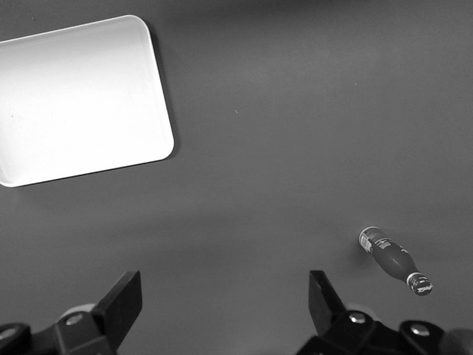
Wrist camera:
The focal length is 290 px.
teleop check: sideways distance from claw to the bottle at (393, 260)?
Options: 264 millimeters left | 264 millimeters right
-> 264 millimeters right
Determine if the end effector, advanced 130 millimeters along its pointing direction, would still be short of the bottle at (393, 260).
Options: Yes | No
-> Yes
